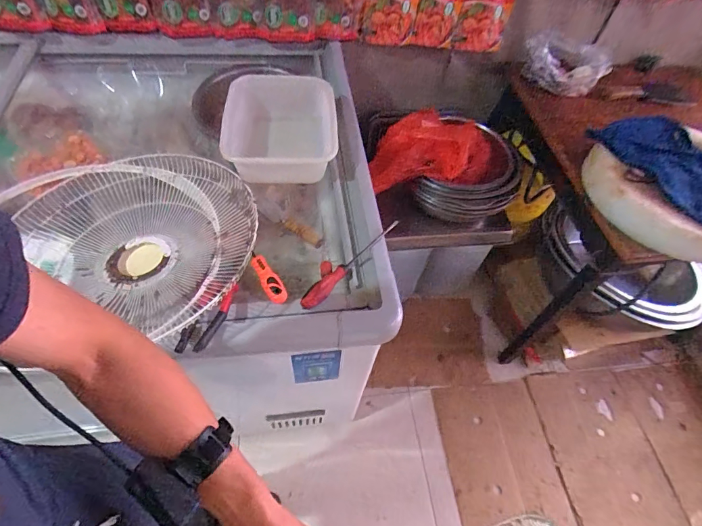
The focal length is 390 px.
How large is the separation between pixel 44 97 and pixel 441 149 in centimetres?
109.8

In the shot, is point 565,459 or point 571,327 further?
point 571,327

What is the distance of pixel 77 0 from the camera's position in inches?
38.90

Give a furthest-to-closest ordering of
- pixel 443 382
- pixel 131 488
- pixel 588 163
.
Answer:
pixel 443 382, pixel 588 163, pixel 131 488

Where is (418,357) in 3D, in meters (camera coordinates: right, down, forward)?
(0.247, 0.348, 1.436)

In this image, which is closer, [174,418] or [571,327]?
[174,418]

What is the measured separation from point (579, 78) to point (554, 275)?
0.65m

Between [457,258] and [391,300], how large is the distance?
29.89 inches

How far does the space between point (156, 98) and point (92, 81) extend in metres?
0.23

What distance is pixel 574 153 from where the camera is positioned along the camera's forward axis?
3.569 ft

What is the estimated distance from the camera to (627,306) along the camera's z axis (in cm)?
125.0

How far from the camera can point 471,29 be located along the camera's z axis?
114.2cm

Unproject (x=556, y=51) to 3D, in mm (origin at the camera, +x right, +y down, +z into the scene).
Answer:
(605, -623, 1152)

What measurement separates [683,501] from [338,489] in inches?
42.69

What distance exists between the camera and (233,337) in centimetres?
65.1

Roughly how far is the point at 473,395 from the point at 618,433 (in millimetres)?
489

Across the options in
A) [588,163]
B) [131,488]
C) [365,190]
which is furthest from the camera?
[588,163]

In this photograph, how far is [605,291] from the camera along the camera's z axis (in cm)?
126.0

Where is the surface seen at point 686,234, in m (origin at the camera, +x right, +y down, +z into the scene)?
(0.758, -0.063, 0.885)

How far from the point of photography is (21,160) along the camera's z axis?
84.1 cm

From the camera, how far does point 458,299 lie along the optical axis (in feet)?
5.16

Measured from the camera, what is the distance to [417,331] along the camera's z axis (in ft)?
4.91

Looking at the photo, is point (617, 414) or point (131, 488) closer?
point (131, 488)
